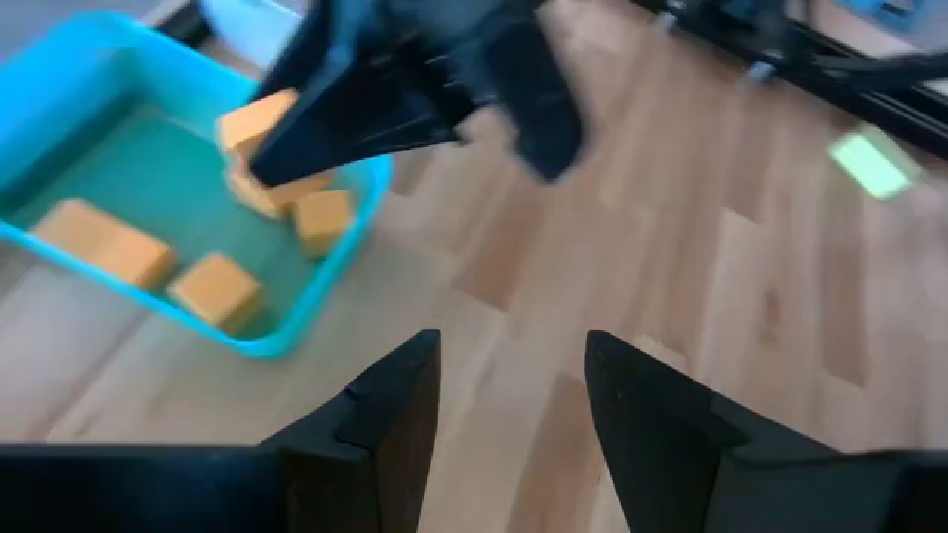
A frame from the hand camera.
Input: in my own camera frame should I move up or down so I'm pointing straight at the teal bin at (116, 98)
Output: Up.
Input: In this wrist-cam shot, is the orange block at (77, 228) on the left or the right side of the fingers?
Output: Left.
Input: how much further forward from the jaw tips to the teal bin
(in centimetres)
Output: Around 21.0 centimeters.
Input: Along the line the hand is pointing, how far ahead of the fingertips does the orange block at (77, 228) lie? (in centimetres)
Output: Around 14.8 centimeters.
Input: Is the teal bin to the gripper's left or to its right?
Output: Left.
